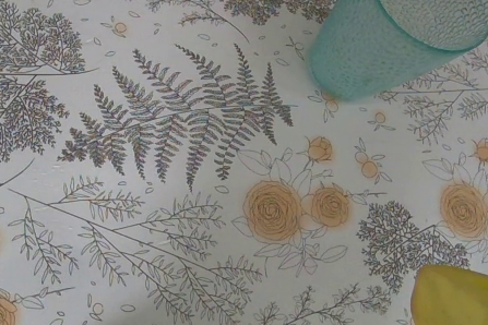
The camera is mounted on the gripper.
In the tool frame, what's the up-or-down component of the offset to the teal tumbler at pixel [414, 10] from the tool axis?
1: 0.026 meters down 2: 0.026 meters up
2
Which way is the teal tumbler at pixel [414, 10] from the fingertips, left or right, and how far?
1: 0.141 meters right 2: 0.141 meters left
1
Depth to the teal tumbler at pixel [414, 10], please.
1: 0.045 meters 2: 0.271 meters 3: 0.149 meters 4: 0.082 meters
2
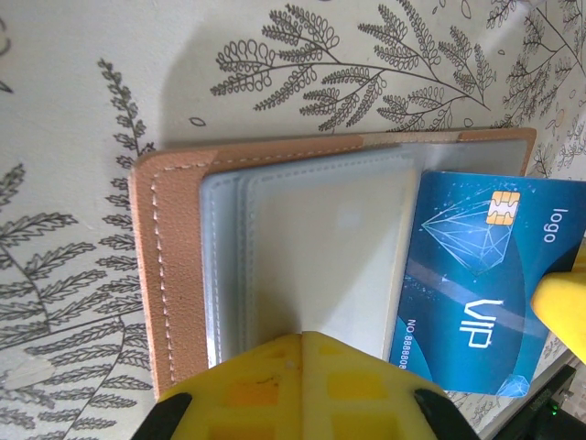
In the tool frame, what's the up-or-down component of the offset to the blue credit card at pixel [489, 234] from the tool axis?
0.018 meters up
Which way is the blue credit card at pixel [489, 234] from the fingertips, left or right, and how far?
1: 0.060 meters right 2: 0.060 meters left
1
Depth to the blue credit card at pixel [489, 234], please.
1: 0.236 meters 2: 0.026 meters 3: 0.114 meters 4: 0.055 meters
3
